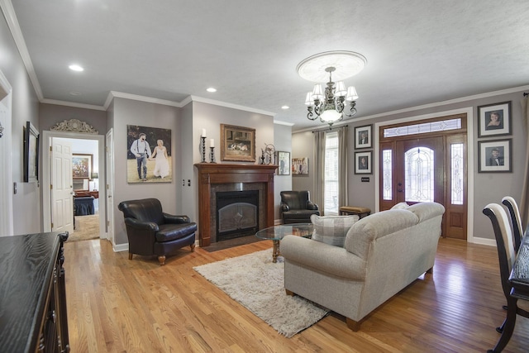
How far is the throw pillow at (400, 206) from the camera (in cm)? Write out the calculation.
Edges: (391, 207), (409, 206)
Physical size ≈ 20.7 cm
Size in pixels = √((409 - 391)² + (207 - 206)²) = 18 px
Focal length ≈ 250 px
Depth = focal length · physical size / size in pixels = 250 · 20.7 / 18 = 287.5 cm
